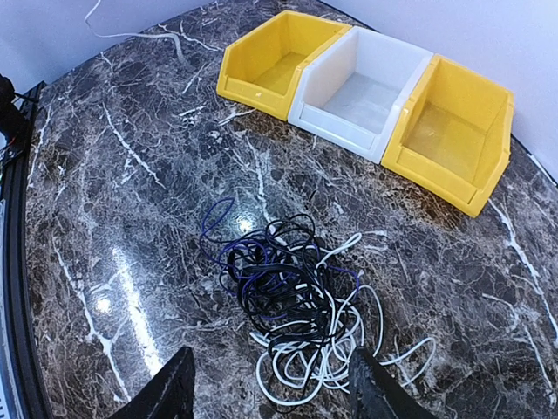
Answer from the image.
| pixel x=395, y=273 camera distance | 0.270 meters |
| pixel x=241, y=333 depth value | 0.259 meters |
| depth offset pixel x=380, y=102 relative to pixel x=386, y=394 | 0.320 meters |
